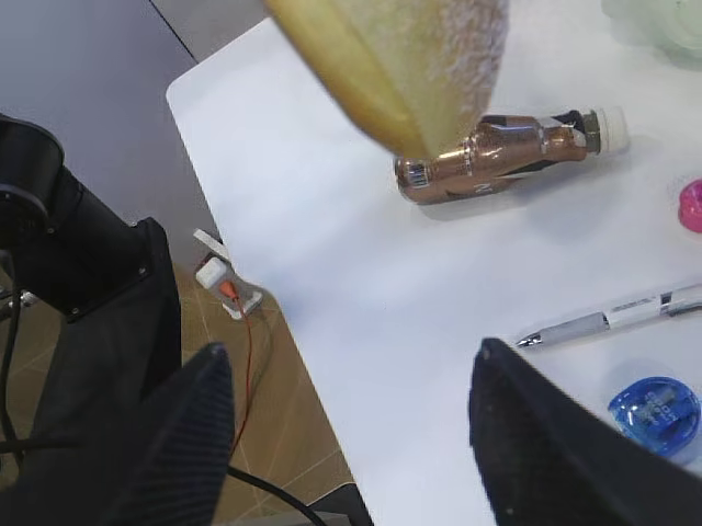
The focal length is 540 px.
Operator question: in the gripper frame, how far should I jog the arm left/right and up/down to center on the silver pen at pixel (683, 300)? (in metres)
0.202 m right, 0.091 m down

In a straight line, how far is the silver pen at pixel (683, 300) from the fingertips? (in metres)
About 0.281 m

